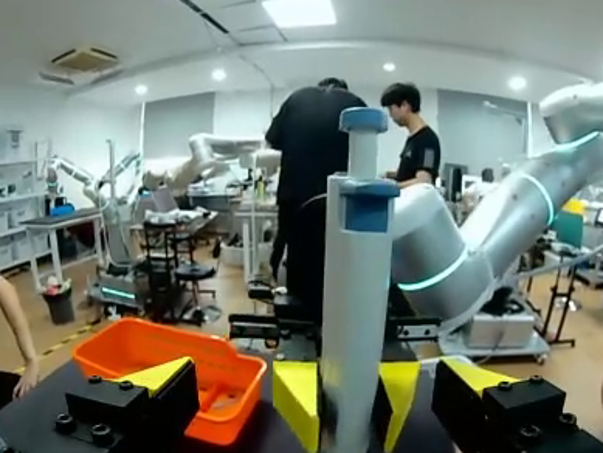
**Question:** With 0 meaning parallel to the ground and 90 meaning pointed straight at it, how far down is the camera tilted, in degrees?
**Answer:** about 10 deg

